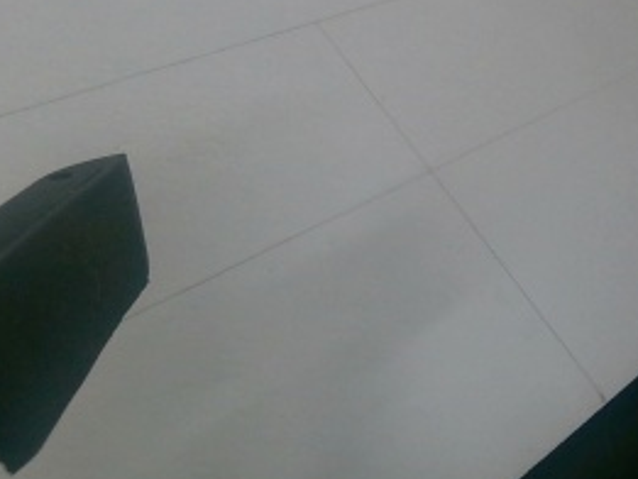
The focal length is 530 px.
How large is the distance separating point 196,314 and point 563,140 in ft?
0.572

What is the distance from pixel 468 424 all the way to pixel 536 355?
37mm

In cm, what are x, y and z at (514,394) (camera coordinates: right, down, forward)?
(6.7, 5.3, 17.7)

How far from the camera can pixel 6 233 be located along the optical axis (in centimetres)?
6.6

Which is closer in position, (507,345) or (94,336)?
(94,336)

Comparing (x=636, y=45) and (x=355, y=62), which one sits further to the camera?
(x=636, y=45)

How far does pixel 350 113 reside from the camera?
22.3 cm

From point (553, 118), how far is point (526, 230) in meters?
0.066

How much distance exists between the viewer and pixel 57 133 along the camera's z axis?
202 mm

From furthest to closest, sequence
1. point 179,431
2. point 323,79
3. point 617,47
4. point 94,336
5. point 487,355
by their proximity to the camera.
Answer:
point 617,47 → point 323,79 → point 487,355 → point 179,431 → point 94,336

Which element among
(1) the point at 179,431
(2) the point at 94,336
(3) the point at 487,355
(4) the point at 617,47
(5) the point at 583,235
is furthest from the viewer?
(4) the point at 617,47

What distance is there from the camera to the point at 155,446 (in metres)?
0.159

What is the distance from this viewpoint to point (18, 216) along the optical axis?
0.070 meters

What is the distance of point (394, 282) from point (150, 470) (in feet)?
0.316

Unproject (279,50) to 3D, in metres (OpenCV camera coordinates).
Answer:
(-0.017, -0.084, 0.234)

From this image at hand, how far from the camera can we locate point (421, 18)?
25.5 cm

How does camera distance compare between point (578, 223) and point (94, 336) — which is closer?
point (94, 336)

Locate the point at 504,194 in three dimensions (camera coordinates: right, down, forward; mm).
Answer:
(77, -19, 213)

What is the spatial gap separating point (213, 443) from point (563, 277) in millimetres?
139

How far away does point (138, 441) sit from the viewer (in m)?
0.159

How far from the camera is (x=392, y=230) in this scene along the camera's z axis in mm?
200

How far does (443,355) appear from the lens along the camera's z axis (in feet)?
0.592

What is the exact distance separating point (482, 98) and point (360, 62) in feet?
0.192
